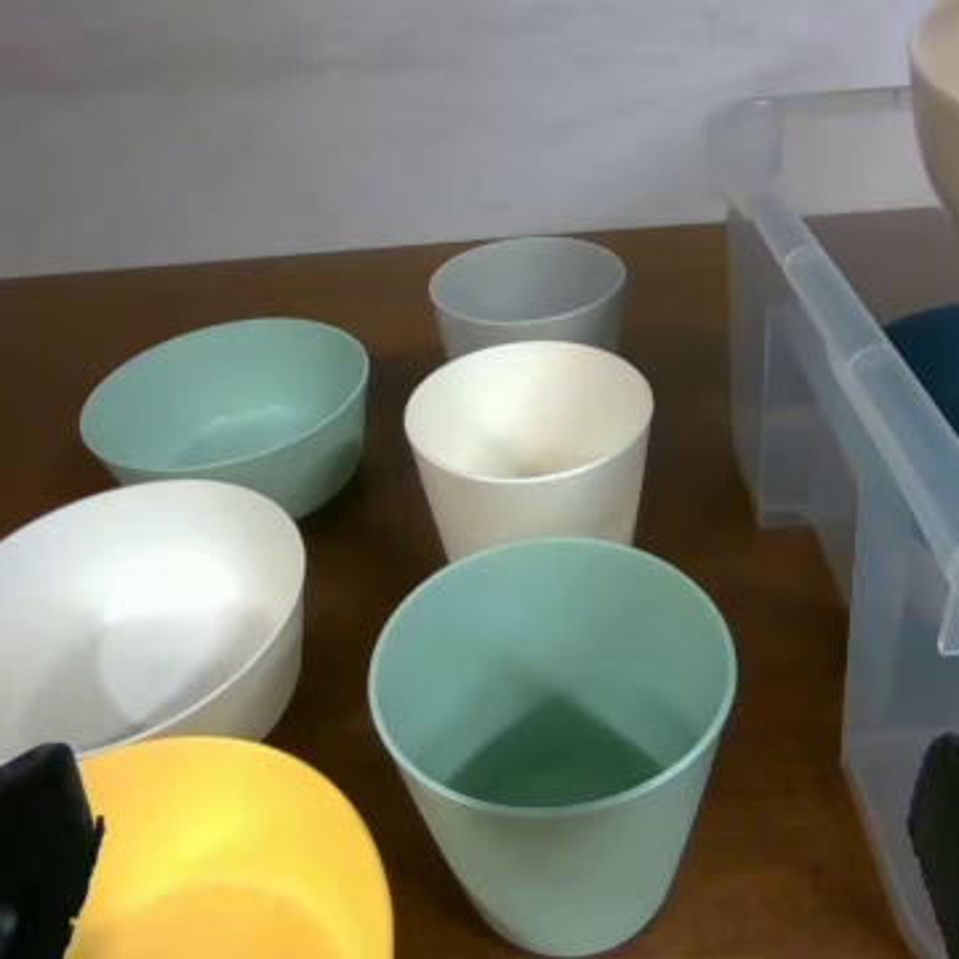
Question: From what the wrist cam shows, up or down to be dead-on the yellow bowl located at (238, 875)?
Answer: down

Question: Is it a move to the right to line the TCP up with the yellow bowl located at (238, 875)? Return a boolean.
Answer: false

Question: How far are the pincers' tips from the green cup located at (552, 656) (inches)?
Answer: 5.4 inches

